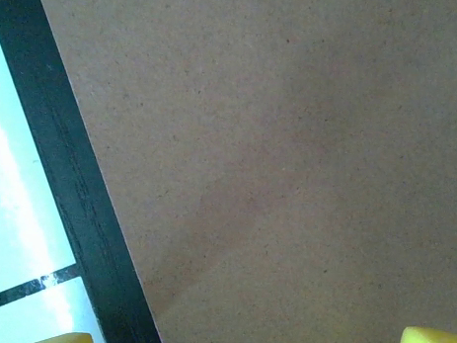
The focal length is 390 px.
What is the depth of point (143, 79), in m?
0.12
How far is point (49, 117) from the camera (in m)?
0.11
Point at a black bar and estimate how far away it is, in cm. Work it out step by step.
Location: (70, 163)
Opposite edges: (59, 210), (107, 193)
Size in the image = sqrt((107 - 59)^2 + (210 - 193)^2) = 51 px
Actual size ≈ 1.5 cm
Depth = focal length * actual size / size in the image = 390 * 1.5 / 51 = 11.5 cm
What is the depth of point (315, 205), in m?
0.12
